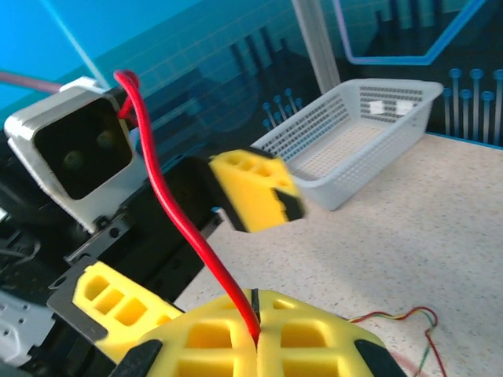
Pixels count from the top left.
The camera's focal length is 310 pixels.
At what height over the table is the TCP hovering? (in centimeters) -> The tool tip's height over the table is 32.5 centimetres.
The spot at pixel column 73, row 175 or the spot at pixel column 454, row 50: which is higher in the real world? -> The one that's higher is the spot at pixel column 73, row 175.
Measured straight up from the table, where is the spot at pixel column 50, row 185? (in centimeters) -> Relative to the table, the height of the spot at pixel column 50, row 185 is 36.5 centimetres.
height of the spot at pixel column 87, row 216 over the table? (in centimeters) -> Relative to the table, the height of the spot at pixel column 87, row 216 is 33.8 centimetres.
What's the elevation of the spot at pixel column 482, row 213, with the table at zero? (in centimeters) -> Relative to the table, the height of the spot at pixel column 482, row 213 is 0.0 centimetres.
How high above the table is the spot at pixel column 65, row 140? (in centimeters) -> The spot at pixel column 65, row 140 is 37.9 centimetres above the table.
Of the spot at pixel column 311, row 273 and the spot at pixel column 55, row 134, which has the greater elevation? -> Of the spot at pixel column 311, row 273 and the spot at pixel column 55, row 134, the spot at pixel column 55, row 134 is higher.
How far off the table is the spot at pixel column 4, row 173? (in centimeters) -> Measured up from the table, the spot at pixel column 4, row 173 is at 37.0 centimetres.
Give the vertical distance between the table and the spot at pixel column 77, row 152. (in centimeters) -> Measured up from the table, the spot at pixel column 77, row 152 is at 37.2 centimetres.
